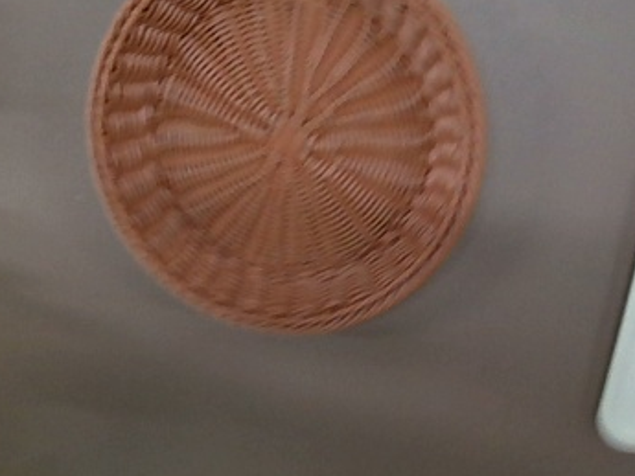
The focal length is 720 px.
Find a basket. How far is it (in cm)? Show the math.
Location: (288, 122)
Edge pixels: (89, 128), (484, 128)
Apparent size = 484 - 89 = 395 px
Actual size ≈ 29.0 cm
Depth = focal length * actual size / apparent size = 720 * 29.0 / 395 = 52.9 cm
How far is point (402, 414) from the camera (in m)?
0.650
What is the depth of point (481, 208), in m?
0.578
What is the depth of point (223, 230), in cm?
59.1
